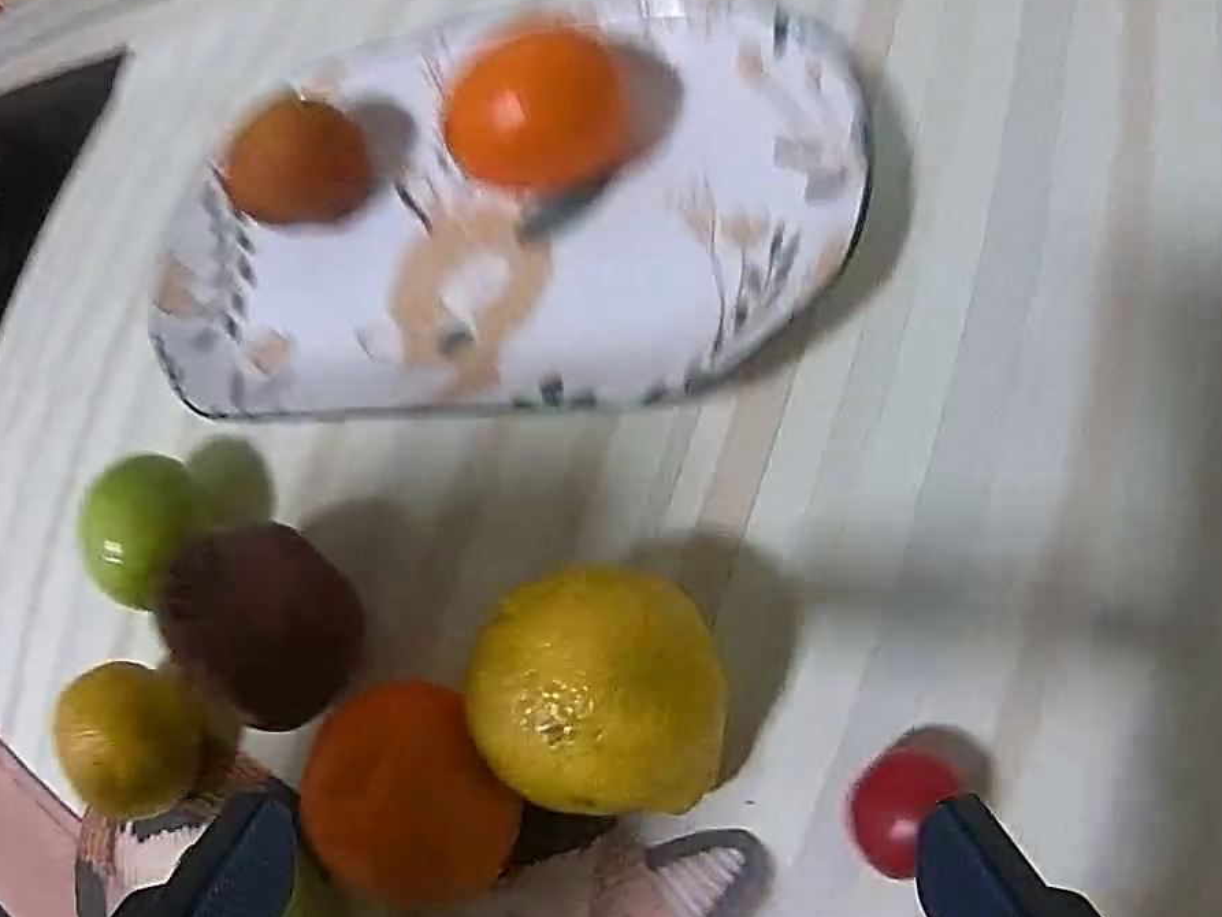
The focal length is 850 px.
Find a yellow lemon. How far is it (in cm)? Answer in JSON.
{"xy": [595, 700], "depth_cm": 17.4}
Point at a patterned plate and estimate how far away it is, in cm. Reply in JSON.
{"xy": [459, 292], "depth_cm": 26.1}
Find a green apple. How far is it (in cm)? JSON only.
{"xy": [140, 513], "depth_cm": 24.9}
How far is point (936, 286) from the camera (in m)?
0.215
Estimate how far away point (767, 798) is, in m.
0.212
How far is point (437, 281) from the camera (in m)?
0.266
